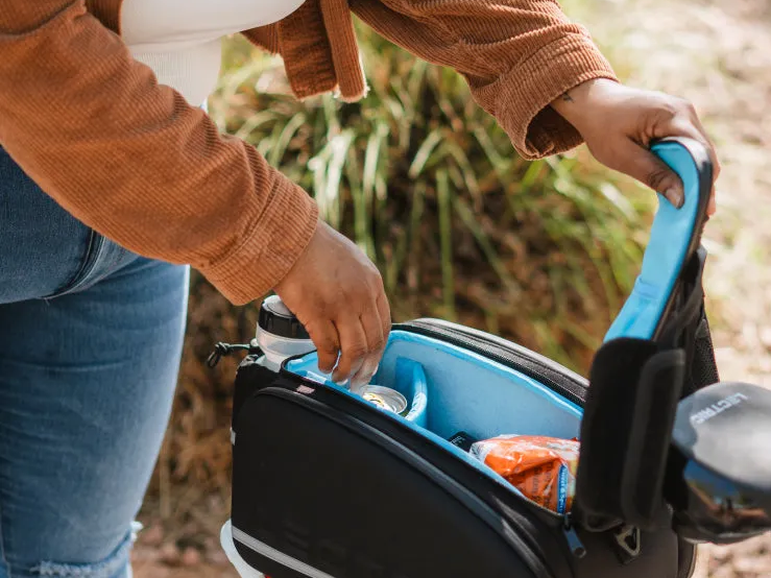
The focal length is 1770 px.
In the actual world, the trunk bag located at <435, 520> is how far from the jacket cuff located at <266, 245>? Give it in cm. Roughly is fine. 26 centimeters.
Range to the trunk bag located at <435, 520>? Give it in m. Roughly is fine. 1.42 meters.
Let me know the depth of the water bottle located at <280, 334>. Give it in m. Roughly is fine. 1.57 meters.
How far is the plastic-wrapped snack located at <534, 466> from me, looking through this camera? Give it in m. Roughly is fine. 1.48 meters.
